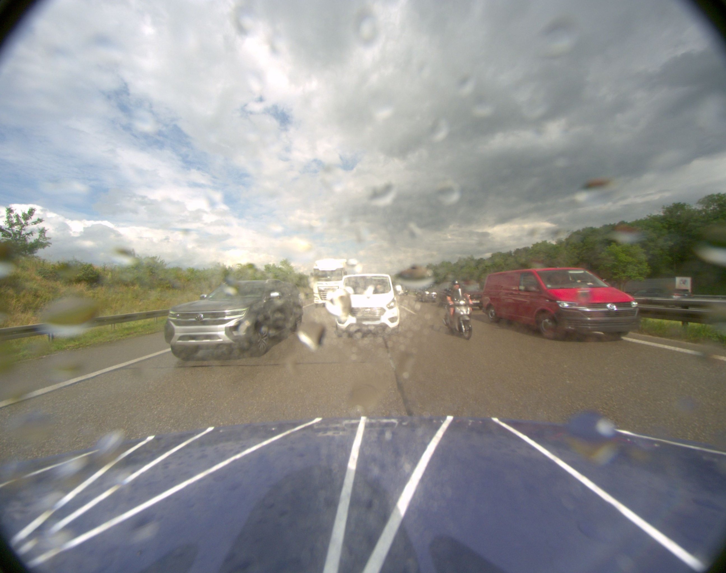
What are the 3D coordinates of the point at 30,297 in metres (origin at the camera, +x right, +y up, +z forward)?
(-15.22, -0.37, 11.60)

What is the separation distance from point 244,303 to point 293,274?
5858 cm

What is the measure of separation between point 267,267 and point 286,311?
49.1 meters

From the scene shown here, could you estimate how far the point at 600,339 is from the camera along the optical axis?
5.83 m

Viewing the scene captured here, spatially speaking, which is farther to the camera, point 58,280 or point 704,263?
point 704,263

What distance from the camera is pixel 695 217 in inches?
2178

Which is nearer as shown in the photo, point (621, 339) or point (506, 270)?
point (621, 339)

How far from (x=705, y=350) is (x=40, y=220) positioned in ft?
99.7

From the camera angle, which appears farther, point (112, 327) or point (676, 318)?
point (112, 327)

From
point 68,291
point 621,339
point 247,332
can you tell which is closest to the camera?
point 247,332

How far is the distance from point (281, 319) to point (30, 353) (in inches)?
261

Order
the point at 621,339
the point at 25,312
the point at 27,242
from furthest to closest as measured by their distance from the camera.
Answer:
the point at 27,242 → the point at 25,312 → the point at 621,339

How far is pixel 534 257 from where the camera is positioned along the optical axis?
182ft

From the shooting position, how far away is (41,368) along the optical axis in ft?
19.1

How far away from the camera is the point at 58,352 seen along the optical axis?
704 cm

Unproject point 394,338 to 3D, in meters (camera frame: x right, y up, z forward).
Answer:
(0.92, -1.52, 7.82)

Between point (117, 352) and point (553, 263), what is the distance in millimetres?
68423

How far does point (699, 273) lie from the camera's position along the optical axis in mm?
65123

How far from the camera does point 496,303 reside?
30.2 ft

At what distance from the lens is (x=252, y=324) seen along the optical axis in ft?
17.7

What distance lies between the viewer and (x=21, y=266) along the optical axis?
1370cm

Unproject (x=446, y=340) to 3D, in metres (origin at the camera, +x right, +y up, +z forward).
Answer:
(2.39, -1.48, 7.40)

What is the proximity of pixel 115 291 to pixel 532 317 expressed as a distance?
23.8 m
